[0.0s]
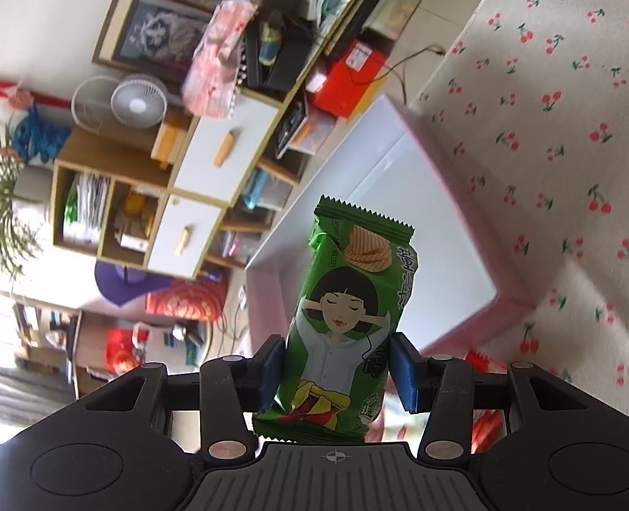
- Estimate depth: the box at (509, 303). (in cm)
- The range from the camera to the box at (509, 303) is 15.7 centimeters.
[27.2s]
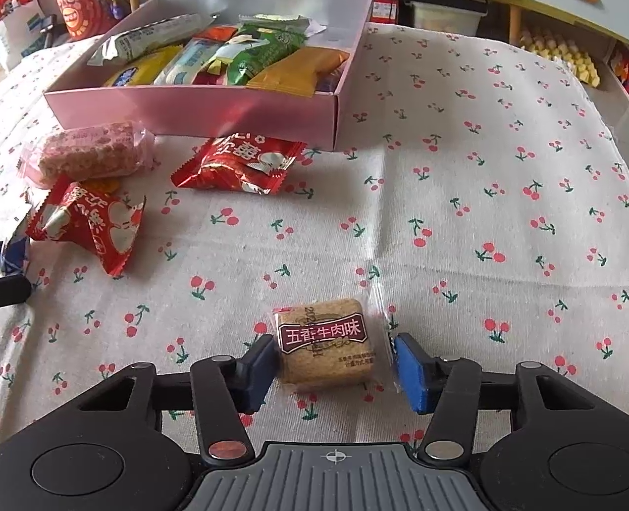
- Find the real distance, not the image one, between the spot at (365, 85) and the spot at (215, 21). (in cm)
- The direct distance between the spot at (365, 85) and the spot at (215, 21) works out to 20.6 centimeters.
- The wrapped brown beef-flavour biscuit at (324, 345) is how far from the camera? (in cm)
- The camera sees the wrapped brown beef-flavour biscuit at (324, 345) at a depth of 14.3 centimeters.
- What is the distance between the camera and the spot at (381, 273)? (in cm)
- The picture puts the spot at (381, 273) at a depth of 18.2 centimeters.
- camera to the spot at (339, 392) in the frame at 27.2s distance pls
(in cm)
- The distance from the camera to the spot at (339, 392) in the frame at 27.2s comes out to 15.2 centimeters.
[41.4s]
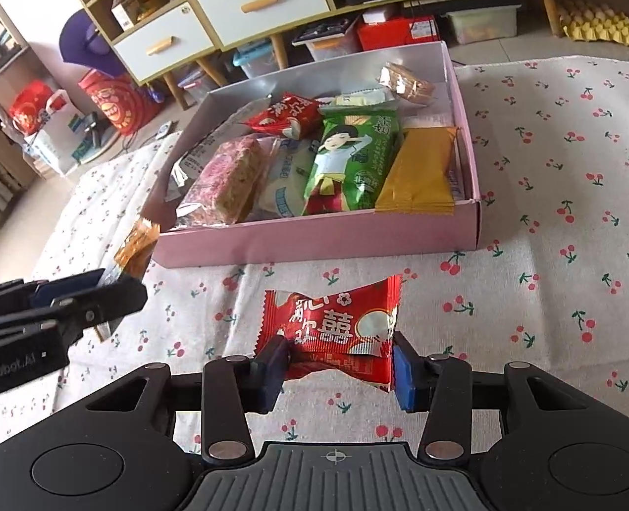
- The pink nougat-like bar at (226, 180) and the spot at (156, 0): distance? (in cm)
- The pink nougat-like bar at (226, 180) and the spot at (156, 0) sit about 120.2 centimeters from each other.
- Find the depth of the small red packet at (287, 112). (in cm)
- The small red packet at (287, 112) sits 27.5 centimeters from the camera.
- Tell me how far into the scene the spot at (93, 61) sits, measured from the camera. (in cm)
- The estimated depth of the spot at (93, 61) from the camera is 107.2 centimeters.
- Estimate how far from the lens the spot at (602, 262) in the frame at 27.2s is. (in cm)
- From where the picture was taken, the spot at (602, 262) in the frame at 27.2s is about 17.0 centimeters away.
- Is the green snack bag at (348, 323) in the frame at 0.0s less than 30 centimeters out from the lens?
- yep
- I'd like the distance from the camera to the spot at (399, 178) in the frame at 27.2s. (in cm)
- Looking through the camera, the spot at (399, 178) in the frame at 27.2s is about 21.4 centimeters away.
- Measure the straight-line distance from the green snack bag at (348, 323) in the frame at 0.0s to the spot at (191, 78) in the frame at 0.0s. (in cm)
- distance from the green snack bag at (348, 323) in the frame at 0.0s to the spot at (191, 78) in the frame at 0.0s is roughly 101.4 centimeters
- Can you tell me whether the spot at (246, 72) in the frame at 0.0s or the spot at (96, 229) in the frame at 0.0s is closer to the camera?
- Depth-wise, of the spot at (246, 72) in the frame at 0.0s and the spot at (96, 229) in the frame at 0.0s, the nearer is the spot at (246, 72) in the frame at 0.0s.
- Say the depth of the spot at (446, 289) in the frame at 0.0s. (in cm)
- The camera is separated from the spot at (446, 289) in the frame at 0.0s by 23.2 centimeters.
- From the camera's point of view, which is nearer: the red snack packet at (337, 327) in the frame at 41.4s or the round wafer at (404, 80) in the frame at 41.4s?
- Measured from the camera, the closer of the red snack packet at (337, 327) in the frame at 41.4s and the round wafer at (404, 80) in the frame at 41.4s is the red snack packet.
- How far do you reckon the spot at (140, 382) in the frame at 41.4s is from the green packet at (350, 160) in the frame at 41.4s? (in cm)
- A straight line from the spot at (140, 382) in the frame at 41.4s to the green packet at (350, 160) in the frame at 41.4s would be 17.5 centimeters long.
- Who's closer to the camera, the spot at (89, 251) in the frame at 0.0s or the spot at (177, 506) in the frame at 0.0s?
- In the depth comparison of the spot at (89, 251) in the frame at 0.0s and the spot at (177, 506) in the frame at 0.0s, the closer one is the spot at (177, 506) in the frame at 0.0s.
